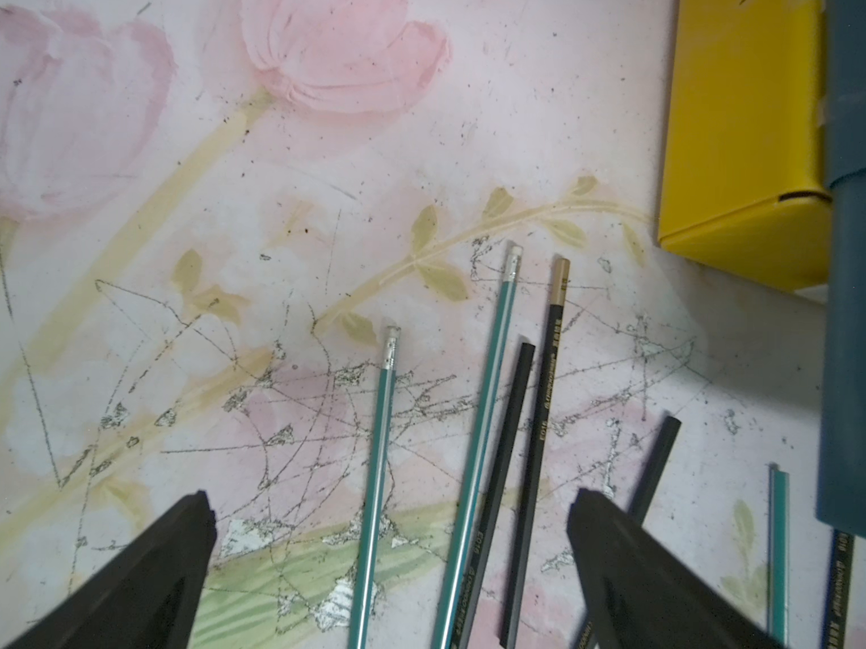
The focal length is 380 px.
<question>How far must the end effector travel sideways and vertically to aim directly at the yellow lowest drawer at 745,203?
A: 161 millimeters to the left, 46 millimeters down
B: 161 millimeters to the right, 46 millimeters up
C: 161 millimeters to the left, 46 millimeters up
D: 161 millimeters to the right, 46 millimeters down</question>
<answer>B</answer>
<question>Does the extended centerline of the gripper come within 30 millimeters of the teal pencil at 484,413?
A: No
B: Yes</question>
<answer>A</answer>
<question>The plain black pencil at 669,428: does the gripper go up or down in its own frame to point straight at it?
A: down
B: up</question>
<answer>A</answer>
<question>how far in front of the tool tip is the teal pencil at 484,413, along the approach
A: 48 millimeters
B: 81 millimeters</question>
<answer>B</answer>
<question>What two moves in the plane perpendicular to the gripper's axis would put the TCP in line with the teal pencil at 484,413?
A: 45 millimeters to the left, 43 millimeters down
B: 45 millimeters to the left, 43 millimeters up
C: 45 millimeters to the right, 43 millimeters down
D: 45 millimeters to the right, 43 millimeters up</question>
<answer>C</answer>
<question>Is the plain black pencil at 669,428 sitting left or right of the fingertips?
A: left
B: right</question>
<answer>B</answer>
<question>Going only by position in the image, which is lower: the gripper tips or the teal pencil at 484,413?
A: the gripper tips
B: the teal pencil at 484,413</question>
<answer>A</answer>
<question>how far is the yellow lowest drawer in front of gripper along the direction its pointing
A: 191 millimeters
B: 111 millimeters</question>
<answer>B</answer>
